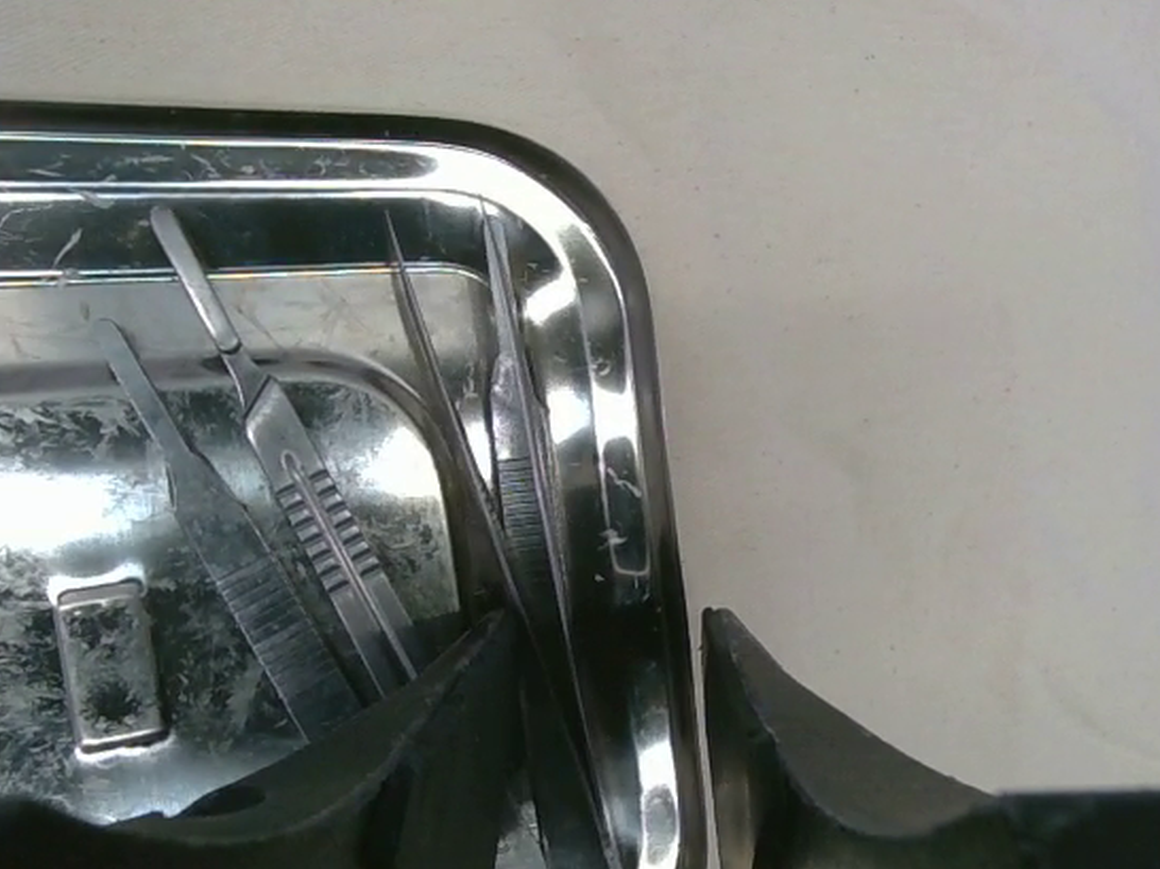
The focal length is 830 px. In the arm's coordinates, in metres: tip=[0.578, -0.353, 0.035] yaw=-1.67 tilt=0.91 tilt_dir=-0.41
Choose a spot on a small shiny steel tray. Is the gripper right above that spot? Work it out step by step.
Small shiny steel tray: at (79, 557)
Going straight down, the gripper lands at: (601, 616)
Error right in the image ≈ -0.083 m
Error up in the image ≈ 0.013 m
Image right, in the arm's axes = (cos(yaw), sin(yaw)) = (cos(-1.67), sin(-1.67)) = (-0.099, -0.995)
Image up, in the arm's axes = (-sin(yaw), cos(yaw)) = (0.995, -0.099)
Move = error right × image right + error up × image up = -0.083 × (-0.099, -0.995) + 0.013 × (0.995, -0.099) = (0.021, 0.081) m
Target = tip + move = (0.578, -0.353) + (0.021, 0.081) = (0.599, -0.272) m
Distance to move = √(0.021² + 0.081²) = 0.084 m
Lined up (within 0.02 m)? 0.084 ≥ 0.02, so no
